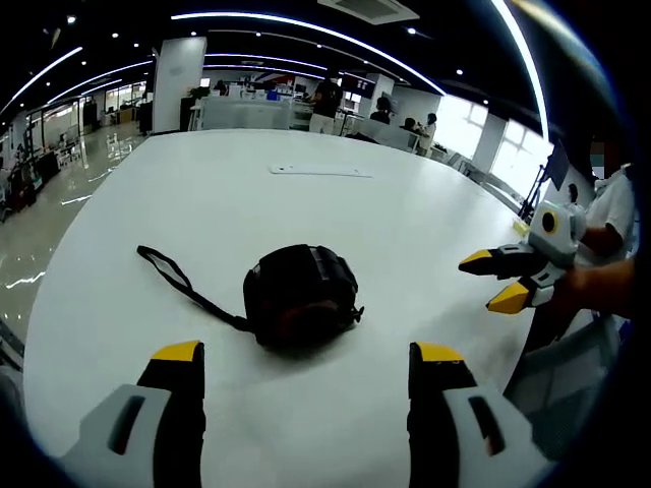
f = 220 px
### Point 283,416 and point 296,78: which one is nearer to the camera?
point 283,416

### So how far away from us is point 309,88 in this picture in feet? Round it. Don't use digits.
seventeen feet

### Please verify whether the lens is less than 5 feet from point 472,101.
no

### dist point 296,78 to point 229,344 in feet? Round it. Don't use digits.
twenty-four feet

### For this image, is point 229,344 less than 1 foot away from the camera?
yes

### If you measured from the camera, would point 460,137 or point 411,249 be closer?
point 411,249

